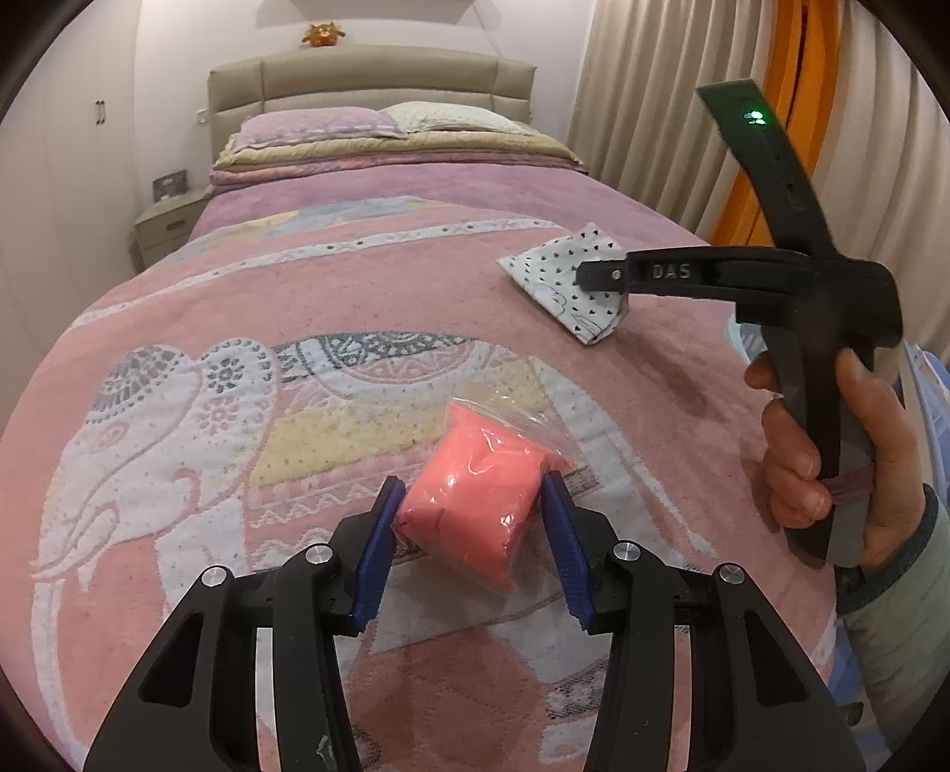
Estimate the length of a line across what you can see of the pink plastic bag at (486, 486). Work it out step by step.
Real size ≈ 3.6 cm
Edge pixels: (430, 458), (531, 508)
Size in the image = √((531 - 430)² + (508 - 458)²) = 113 px
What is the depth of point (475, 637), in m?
0.102
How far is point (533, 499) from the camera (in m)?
0.111
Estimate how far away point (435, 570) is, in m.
0.116
